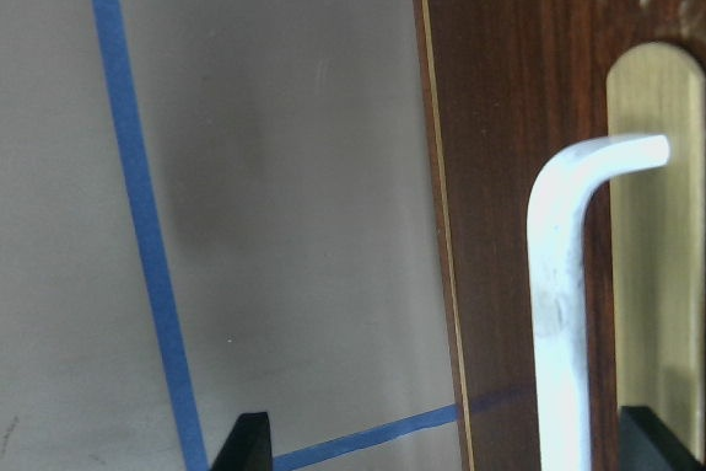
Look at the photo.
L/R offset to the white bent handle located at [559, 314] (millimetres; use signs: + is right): 25
